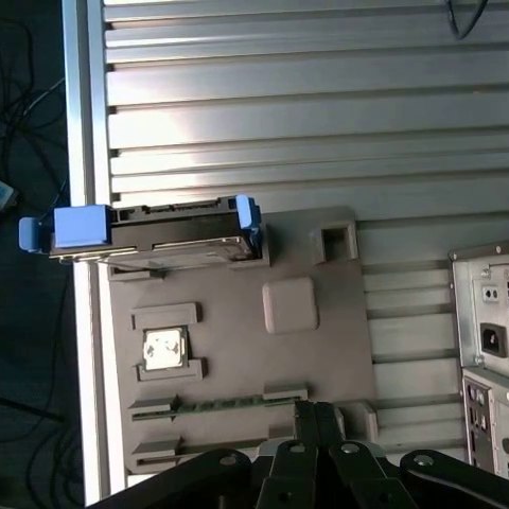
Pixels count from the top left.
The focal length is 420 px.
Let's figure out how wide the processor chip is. 3.8 cm.
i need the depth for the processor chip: 34.9 cm.
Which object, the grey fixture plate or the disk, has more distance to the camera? The grey fixture plate.
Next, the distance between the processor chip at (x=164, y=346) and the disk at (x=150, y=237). 16.0 cm.
